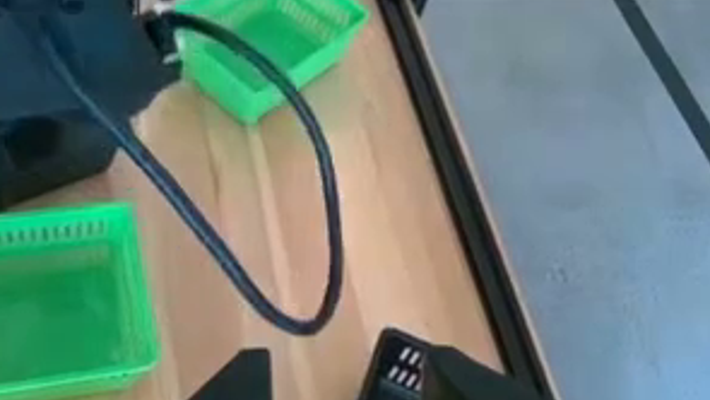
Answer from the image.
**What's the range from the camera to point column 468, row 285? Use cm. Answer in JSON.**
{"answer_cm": 64.2}

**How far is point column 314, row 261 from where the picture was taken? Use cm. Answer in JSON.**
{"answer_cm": 61.9}

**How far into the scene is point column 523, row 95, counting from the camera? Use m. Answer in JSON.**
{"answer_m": 2.101}

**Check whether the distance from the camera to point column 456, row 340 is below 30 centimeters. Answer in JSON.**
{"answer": false}

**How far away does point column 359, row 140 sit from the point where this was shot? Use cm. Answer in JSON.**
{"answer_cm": 70.0}

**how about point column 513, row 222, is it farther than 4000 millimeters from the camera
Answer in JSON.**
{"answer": false}

